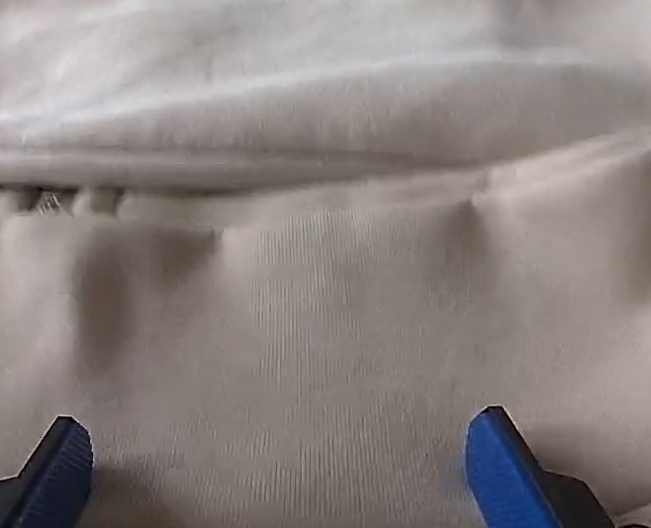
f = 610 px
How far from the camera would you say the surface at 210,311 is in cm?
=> Around 14.4 centimeters.
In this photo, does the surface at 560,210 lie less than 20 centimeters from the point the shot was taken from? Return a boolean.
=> True
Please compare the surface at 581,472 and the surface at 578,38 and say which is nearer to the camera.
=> Going with the surface at 581,472.
